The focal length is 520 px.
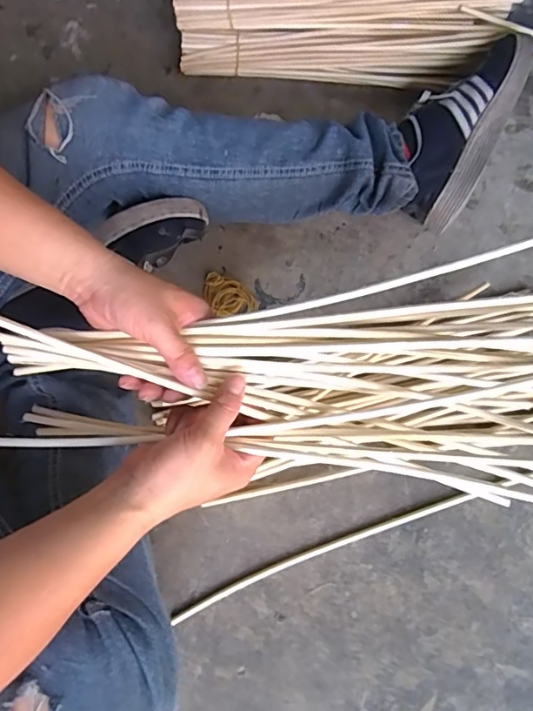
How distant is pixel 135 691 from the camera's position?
38.0cm

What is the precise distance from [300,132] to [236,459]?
1.288 ft

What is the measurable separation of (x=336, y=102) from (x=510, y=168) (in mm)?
262

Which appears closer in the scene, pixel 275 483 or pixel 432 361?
pixel 432 361

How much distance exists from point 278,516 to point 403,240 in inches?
14.72

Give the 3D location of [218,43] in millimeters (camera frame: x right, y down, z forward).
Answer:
(-69, -431, 700)

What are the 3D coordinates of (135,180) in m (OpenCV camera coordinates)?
(-0.140, -0.184, 0.535)

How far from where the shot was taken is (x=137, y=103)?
0.529 m

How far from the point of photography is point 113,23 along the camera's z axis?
80.6 centimetres

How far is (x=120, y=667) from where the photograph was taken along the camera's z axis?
1.252ft

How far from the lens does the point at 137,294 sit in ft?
1.335

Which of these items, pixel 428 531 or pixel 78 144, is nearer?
pixel 78 144

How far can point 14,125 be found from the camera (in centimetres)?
49.3

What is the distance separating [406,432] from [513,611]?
0.252 m

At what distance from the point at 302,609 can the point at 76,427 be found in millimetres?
282

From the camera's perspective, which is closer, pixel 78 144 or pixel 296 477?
pixel 78 144

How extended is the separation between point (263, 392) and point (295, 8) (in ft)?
1.845

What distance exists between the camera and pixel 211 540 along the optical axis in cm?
54.4

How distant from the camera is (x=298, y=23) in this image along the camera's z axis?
2.303 ft

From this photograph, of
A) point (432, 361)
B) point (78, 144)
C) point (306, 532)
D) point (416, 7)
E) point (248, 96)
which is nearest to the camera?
point (432, 361)

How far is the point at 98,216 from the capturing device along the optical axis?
21.21 inches

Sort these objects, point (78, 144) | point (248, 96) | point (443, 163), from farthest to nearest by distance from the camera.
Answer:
point (248, 96) → point (443, 163) → point (78, 144)

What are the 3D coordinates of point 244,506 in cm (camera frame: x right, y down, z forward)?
(-2.6, 15.6, 55.5)
